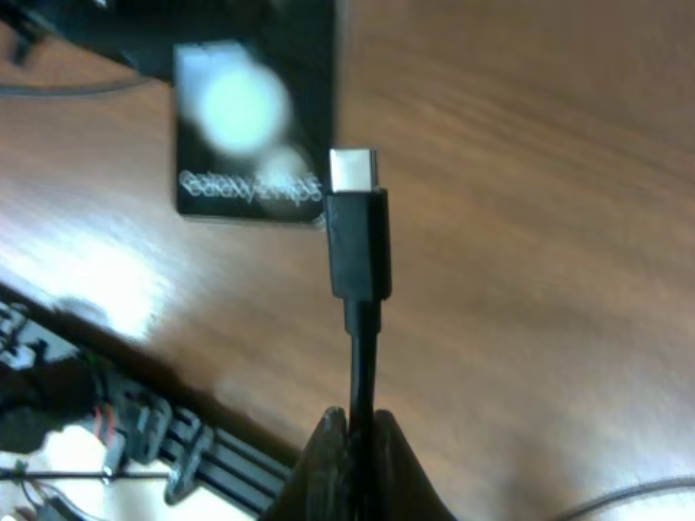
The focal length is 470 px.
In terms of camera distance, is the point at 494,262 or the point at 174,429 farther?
the point at 174,429

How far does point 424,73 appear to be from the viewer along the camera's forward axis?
1.273 feet

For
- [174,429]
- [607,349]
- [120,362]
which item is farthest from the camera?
[120,362]

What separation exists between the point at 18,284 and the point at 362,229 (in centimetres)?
55.6

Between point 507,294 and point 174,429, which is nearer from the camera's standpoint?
point 507,294

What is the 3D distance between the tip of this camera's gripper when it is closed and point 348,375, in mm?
318

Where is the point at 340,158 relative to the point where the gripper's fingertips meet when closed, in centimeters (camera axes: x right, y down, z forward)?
(-0.4, -5.3, -1.2)

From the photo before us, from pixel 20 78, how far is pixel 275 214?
1.627 ft

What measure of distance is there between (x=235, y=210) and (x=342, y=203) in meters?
0.109

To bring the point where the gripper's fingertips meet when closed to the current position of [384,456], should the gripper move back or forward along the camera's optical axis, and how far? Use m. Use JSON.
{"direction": "back", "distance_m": 0.024}

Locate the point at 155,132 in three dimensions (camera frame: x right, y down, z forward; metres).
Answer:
(-0.187, -0.125, 0.464)

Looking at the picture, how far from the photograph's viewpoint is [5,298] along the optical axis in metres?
0.504

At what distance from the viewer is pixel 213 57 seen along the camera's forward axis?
182mm

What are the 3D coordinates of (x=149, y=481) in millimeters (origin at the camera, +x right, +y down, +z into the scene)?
(-188, 211, 454)

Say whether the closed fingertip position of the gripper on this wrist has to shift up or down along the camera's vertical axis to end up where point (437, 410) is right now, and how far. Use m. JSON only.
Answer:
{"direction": "down", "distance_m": 0.089}

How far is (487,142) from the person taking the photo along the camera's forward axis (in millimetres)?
373

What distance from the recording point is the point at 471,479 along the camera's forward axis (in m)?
0.377

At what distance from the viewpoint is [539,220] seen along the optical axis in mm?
362

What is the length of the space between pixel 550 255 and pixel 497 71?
15.3 cm

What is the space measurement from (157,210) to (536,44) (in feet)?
1.211

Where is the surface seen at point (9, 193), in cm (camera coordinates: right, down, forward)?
(-36.4, -7.3, 51.6)

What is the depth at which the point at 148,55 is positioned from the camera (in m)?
0.188

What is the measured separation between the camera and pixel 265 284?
1.407ft

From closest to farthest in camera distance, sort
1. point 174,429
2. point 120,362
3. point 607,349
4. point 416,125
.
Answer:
point 607,349 → point 416,125 → point 174,429 → point 120,362

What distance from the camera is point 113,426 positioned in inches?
17.04

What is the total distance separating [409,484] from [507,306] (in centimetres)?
32.9

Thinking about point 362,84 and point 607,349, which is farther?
point 362,84
